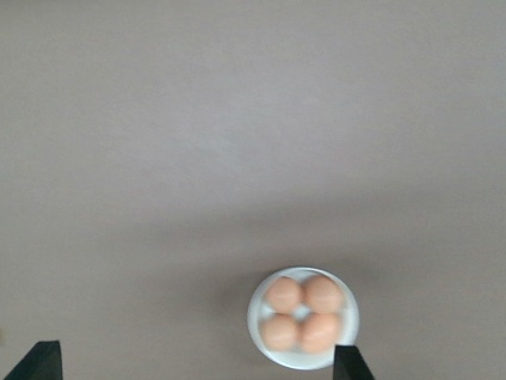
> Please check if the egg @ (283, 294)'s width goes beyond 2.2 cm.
Yes.
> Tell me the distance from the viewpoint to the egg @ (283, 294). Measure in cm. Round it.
About 52 cm.
